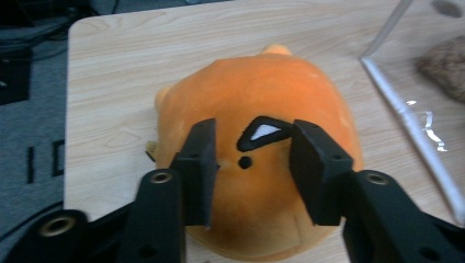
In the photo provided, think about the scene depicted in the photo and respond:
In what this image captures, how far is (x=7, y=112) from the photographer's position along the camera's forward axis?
3.102ft

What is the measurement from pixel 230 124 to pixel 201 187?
0.120 feet

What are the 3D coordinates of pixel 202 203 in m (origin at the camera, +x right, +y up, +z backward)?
(-0.010, -0.023, -0.077)

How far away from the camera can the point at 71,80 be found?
0.251 meters

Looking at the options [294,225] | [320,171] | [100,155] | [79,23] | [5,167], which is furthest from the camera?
[5,167]

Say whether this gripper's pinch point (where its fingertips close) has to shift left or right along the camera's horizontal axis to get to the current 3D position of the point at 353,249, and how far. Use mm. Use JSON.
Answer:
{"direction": "right", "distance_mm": 25}

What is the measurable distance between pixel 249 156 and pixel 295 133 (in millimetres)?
21

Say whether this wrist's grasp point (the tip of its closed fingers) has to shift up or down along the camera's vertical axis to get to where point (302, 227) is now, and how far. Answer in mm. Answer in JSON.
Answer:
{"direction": "down", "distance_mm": 31}

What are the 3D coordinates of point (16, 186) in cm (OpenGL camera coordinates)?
(-73.5, -18.7, -80.7)

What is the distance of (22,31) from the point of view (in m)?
1.130

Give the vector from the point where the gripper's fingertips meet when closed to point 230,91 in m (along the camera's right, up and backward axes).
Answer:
(-0.011, 0.027, -0.002)

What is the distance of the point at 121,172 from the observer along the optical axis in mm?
203

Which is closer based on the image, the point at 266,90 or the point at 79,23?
the point at 266,90

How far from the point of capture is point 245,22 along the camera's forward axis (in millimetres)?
320

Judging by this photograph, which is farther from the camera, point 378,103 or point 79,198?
point 378,103

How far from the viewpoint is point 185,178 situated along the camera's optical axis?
0.075 m

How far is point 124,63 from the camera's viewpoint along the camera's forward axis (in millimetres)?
268

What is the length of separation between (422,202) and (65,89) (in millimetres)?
1234

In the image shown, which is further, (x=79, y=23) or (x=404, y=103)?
(x=79, y=23)

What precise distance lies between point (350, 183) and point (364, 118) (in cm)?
21.0

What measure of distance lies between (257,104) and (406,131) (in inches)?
8.63

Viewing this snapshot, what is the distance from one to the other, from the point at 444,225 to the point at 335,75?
24.7 centimetres

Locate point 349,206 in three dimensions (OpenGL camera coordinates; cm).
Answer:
(3.5, -2.2, -7.1)

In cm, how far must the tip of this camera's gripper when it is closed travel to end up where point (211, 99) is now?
3.1

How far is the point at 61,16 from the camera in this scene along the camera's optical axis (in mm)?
1199

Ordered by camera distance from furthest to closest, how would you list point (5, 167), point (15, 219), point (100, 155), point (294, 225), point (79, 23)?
1. point (5, 167)
2. point (15, 219)
3. point (79, 23)
4. point (100, 155)
5. point (294, 225)

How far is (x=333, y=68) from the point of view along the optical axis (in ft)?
0.938
